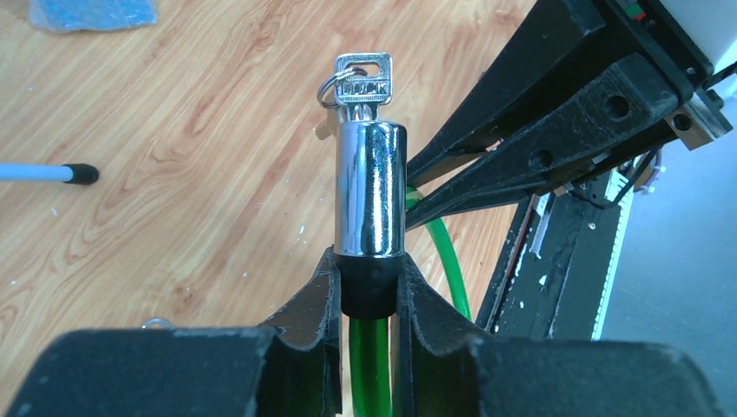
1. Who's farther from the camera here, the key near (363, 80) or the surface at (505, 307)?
surface at (505, 307)
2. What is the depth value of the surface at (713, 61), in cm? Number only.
11
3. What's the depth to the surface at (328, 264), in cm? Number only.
12
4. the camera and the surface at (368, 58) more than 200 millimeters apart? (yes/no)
no
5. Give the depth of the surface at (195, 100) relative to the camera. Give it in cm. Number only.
39
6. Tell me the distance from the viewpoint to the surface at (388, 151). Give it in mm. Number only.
111
